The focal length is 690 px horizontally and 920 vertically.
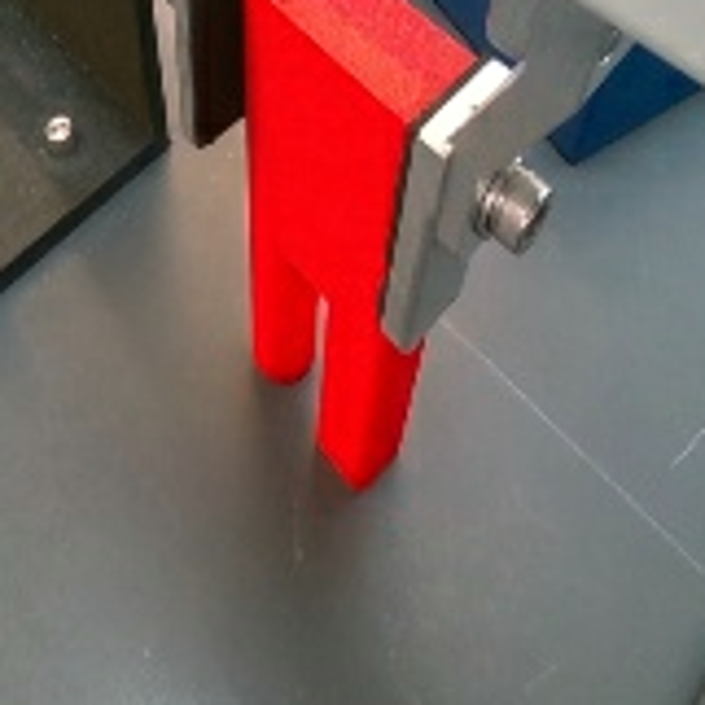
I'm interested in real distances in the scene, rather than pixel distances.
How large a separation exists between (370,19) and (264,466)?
0.103 metres

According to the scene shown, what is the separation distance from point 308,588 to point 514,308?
3.90 inches

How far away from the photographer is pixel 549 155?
0.265 meters

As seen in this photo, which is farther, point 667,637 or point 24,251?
point 24,251

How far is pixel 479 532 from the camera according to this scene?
0.648 feet

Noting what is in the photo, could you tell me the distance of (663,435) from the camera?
21.7 cm

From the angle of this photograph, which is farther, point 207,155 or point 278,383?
point 207,155

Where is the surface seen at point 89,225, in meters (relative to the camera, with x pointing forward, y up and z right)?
(0.230, 0.033, -0.092)

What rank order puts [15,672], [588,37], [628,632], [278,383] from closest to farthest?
[588,37]
[15,672]
[628,632]
[278,383]

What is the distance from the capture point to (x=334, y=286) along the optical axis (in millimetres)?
161

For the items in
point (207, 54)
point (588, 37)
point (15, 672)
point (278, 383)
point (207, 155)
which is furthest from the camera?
point (207, 155)

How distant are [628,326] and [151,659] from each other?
166mm

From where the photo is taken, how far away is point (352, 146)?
0.134m

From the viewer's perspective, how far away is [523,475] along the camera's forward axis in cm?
20.7

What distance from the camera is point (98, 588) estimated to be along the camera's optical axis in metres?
0.178

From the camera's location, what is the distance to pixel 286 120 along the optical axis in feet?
0.483

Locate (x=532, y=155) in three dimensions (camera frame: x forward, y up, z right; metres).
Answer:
(0.264, 0.055, 0.066)

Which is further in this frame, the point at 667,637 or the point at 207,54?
the point at 667,637

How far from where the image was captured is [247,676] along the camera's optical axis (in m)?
0.174

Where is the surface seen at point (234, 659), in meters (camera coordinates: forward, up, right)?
(0.175, -0.059, -0.031)

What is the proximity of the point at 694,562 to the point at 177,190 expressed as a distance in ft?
0.601

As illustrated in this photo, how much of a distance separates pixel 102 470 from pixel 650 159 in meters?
0.213
